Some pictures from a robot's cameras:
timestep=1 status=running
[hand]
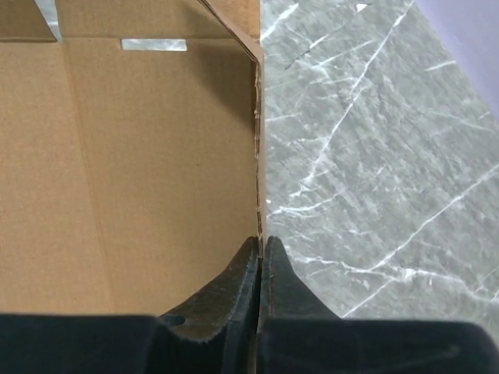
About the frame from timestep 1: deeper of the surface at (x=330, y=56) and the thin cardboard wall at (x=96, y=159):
the surface at (x=330, y=56)
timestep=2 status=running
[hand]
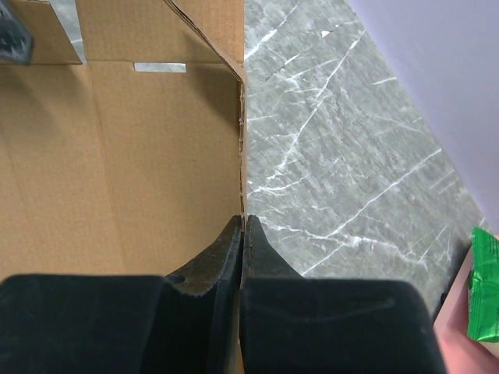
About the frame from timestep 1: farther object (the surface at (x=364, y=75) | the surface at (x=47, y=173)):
the surface at (x=364, y=75)
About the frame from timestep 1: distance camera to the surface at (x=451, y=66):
488 millimeters
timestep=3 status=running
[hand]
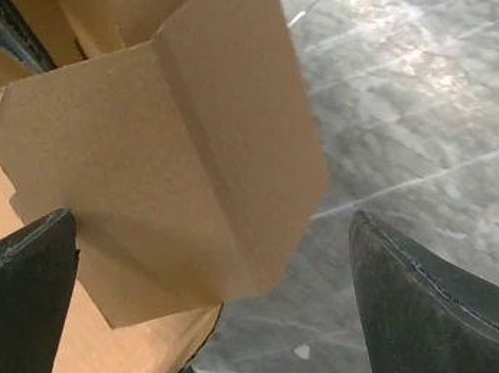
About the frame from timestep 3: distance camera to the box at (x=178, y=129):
138 millimeters
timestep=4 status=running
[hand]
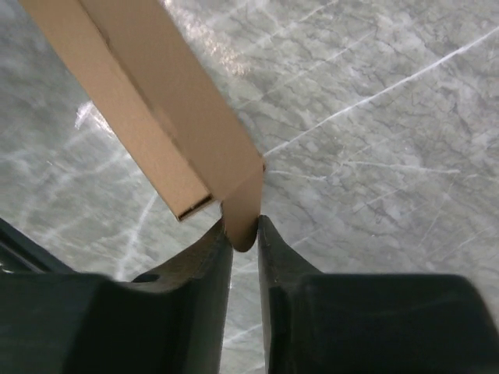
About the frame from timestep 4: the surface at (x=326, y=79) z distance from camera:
230 millimeters
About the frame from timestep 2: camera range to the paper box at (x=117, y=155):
171 millimeters
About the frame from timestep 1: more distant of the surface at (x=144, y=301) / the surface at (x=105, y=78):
the surface at (x=144, y=301)
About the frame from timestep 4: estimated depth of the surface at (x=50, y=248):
255 millimeters
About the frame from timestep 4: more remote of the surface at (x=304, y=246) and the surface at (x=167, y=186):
the surface at (x=304, y=246)
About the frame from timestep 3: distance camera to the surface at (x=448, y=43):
340 millimeters
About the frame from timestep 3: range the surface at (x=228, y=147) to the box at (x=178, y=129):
18 millimeters
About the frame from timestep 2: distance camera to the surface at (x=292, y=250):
345 millimeters
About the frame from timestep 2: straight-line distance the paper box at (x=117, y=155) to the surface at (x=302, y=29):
344 millimeters
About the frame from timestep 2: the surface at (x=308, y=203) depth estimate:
368 millimeters
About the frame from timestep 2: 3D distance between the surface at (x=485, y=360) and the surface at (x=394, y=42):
494 millimeters
